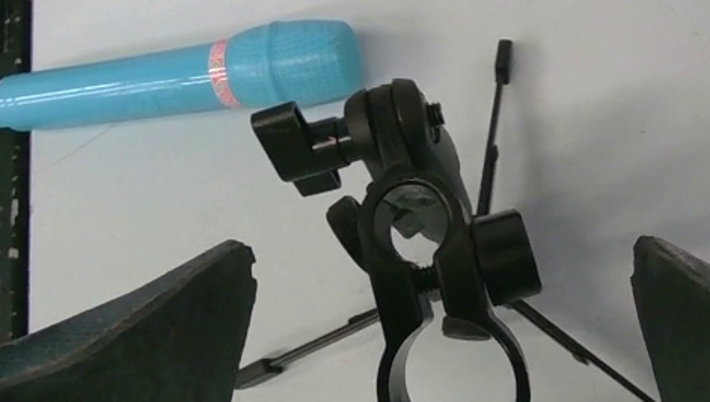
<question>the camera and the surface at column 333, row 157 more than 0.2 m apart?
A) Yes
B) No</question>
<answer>B)</answer>
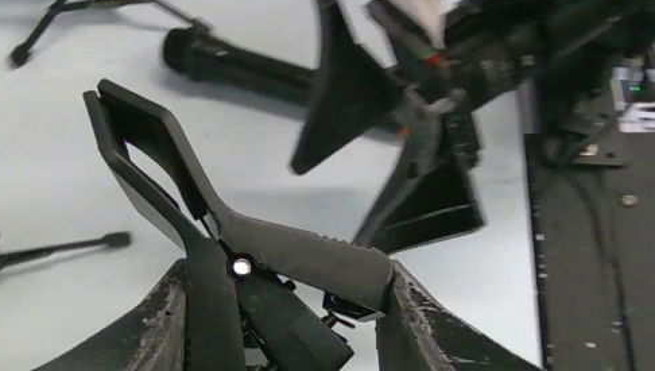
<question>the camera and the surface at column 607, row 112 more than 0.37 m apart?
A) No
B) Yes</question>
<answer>B)</answer>
